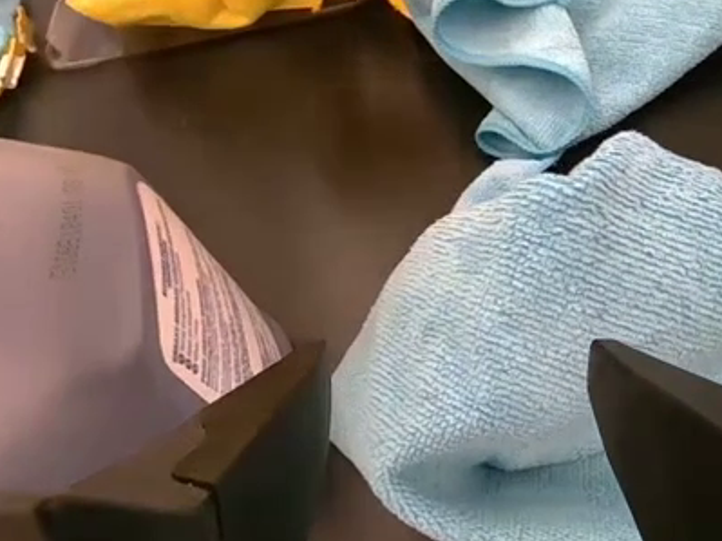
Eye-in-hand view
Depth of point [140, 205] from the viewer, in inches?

approximately 6.1 in

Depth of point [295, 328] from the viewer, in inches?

approximately 10.3 in

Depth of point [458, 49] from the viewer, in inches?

approximately 10.6 in

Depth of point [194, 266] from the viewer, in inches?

approximately 7.1 in

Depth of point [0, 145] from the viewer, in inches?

approximately 5.8 in

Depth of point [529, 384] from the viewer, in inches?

approximately 6.2 in

